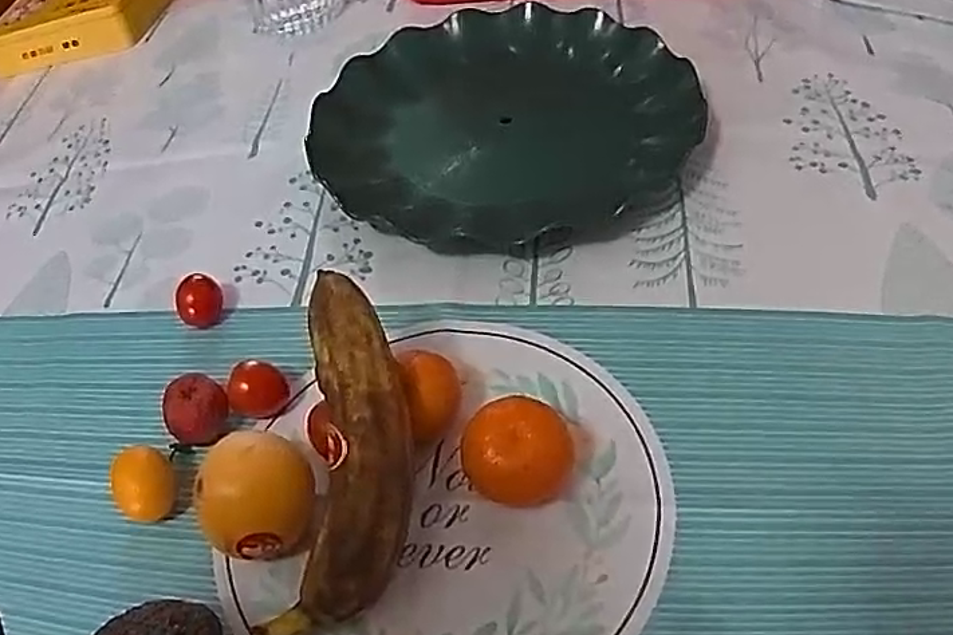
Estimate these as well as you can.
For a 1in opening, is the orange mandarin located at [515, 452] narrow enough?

No

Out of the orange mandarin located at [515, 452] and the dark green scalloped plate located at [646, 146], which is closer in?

The orange mandarin

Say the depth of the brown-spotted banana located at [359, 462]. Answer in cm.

Roughly 31cm

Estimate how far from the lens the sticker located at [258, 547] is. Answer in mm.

Roughly 324mm

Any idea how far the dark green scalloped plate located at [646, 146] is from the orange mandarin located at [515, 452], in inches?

Roughly 9in

